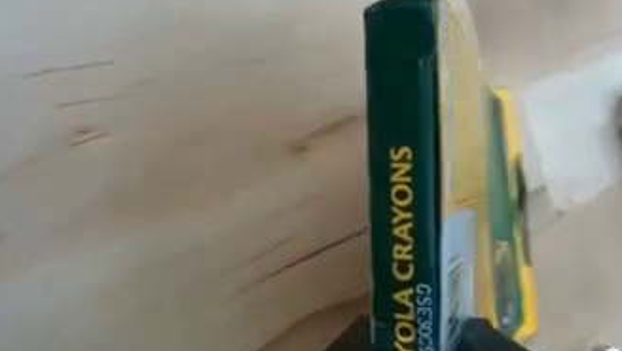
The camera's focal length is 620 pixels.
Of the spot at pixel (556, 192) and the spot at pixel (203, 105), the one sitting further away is the spot at pixel (556, 192).
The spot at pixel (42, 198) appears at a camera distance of 0.105 m.
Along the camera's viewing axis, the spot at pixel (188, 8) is 0.126 m out.
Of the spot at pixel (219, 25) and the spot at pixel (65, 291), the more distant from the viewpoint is the spot at pixel (219, 25).
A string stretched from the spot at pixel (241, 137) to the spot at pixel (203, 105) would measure 0.010 m.
